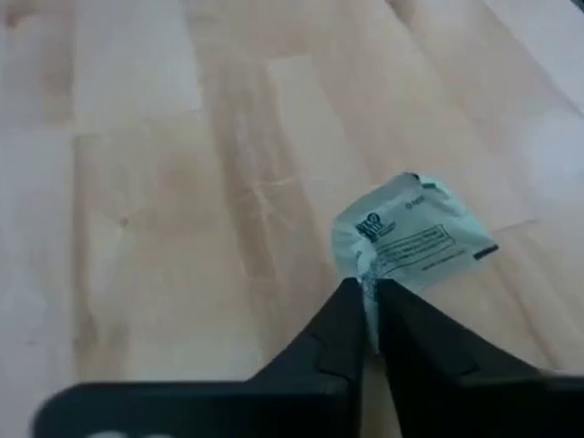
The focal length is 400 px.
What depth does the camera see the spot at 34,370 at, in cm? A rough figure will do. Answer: 8
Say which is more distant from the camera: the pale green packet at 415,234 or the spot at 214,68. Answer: spot at 214,68
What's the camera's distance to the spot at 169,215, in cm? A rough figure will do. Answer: 10
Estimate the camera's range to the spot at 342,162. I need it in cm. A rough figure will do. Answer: 11
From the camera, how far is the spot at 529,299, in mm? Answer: 82
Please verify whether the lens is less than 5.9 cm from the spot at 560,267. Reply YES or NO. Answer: NO.
